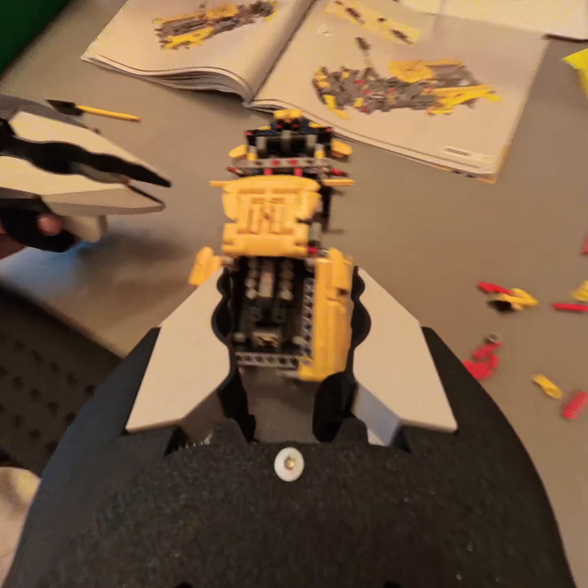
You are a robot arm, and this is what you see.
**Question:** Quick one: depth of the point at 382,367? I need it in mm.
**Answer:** 75mm

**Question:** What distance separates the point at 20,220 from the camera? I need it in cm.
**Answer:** 16.4cm

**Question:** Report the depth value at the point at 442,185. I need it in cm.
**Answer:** 23.4cm

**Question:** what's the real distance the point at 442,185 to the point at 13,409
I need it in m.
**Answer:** 0.418m

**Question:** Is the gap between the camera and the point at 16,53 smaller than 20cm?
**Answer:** no

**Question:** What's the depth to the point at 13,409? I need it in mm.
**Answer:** 199mm

